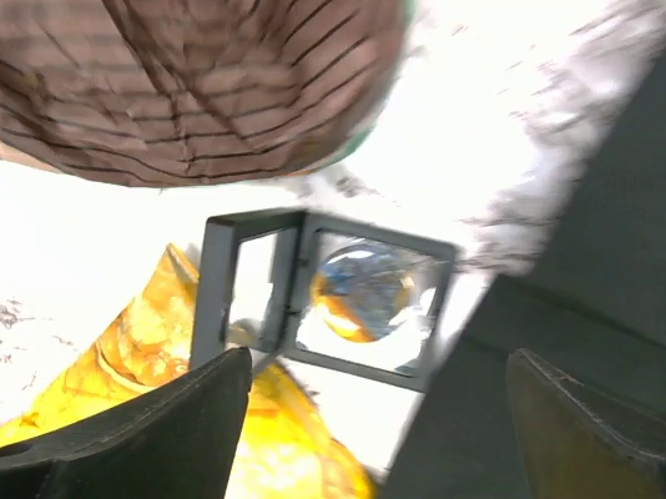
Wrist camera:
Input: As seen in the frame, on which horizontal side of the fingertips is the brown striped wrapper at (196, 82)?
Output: left
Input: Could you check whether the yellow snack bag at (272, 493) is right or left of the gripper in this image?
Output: left
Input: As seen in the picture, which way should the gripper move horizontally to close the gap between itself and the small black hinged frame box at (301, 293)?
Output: left
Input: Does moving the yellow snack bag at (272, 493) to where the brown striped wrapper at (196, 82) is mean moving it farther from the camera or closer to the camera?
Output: closer
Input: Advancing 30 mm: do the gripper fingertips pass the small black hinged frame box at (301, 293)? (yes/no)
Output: no
